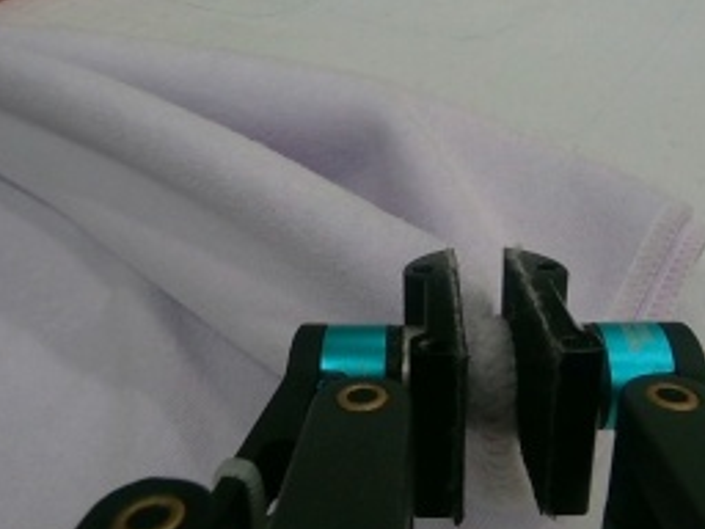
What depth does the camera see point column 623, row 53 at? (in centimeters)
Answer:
27 cm.
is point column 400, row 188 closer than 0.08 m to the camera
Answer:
nope
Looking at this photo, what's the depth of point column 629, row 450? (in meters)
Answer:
Its depth is about 0.06 m.
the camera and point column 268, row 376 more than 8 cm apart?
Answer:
yep
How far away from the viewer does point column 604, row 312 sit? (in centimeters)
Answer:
The camera is 16 cm from point column 604, row 312.
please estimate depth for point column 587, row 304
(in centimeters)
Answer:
I'd estimate 16 cm.
